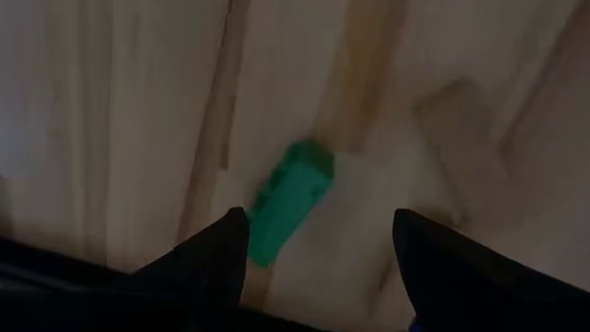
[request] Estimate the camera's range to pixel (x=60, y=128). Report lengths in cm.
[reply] 19.3 centimetres.
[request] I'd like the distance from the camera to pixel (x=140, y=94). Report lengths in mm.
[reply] 179 millimetres.
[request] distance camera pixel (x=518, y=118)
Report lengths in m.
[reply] 0.159 metres.
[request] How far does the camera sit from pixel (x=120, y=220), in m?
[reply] 0.214 metres.
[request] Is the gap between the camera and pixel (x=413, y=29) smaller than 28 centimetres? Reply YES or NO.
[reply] YES.
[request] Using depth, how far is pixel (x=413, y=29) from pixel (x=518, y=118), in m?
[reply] 0.067 metres.
